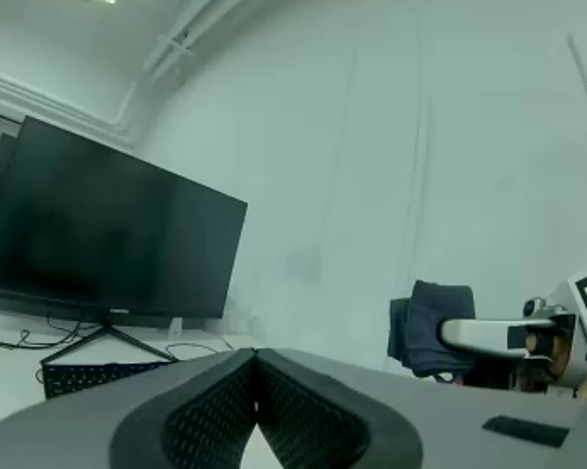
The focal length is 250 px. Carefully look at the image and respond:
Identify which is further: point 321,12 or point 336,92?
point 321,12

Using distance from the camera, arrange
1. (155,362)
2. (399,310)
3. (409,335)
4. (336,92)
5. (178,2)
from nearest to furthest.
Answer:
(409,335)
(399,310)
(155,362)
(336,92)
(178,2)

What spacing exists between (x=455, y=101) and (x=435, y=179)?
27.5 centimetres

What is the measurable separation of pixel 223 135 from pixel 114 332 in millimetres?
1390

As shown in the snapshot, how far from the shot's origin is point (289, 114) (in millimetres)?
1208

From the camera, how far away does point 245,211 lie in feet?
2.52

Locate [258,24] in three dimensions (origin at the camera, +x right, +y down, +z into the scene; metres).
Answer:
(-0.234, -1.772, 1.777)

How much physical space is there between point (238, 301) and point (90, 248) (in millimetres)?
609

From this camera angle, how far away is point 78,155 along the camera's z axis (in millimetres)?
401

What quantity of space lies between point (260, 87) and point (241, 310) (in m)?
1.32

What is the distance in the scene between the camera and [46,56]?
1.77 meters

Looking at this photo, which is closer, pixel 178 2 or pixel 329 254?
pixel 329 254

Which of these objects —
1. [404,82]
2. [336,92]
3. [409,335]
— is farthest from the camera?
[336,92]

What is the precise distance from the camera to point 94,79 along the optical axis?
224.3 centimetres

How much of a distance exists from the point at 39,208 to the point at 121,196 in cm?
17.5

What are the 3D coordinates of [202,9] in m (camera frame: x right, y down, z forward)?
(-0.753, -2.071, 1.769)

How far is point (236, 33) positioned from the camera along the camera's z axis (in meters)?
2.02

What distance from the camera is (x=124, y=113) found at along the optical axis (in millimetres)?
2481

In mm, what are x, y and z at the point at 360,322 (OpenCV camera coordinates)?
(199, 254, 733)

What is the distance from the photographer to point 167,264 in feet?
1.92

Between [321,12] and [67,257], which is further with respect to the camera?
[321,12]

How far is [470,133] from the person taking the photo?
658mm

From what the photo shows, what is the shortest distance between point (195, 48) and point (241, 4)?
2.450 ft
